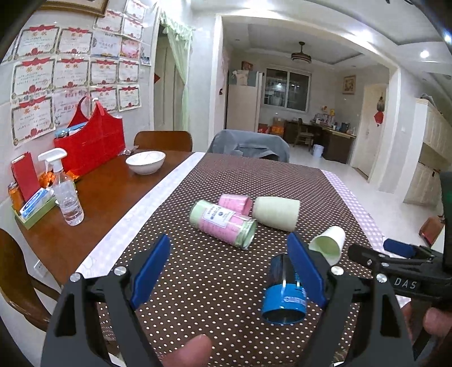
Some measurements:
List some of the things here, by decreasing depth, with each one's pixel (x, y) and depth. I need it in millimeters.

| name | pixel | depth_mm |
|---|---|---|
| red box | [263, 128] | 4658 |
| brown wooden chair | [303, 135] | 4151 |
| white trash bin | [317, 150] | 3549 |
| brown wooden chair | [182, 141] | 1044 |
| red felt basket | [102, 139] | 687 |
| white bowl | [146, 163] | 685 |
| pink cup | [242, 204] | 408 |
| pale green cup | [330, 243] | 303 |
| blue and black cup | [284, 301] | 186 |

